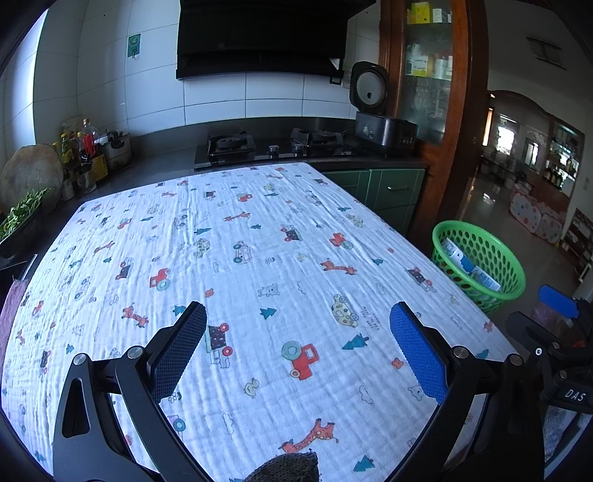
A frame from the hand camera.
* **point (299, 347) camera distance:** 21.9 cm
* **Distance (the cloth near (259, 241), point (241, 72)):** 103.3 cm
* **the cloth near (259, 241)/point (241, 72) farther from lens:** Point (241, 72)
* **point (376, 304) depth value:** 26.8 cm
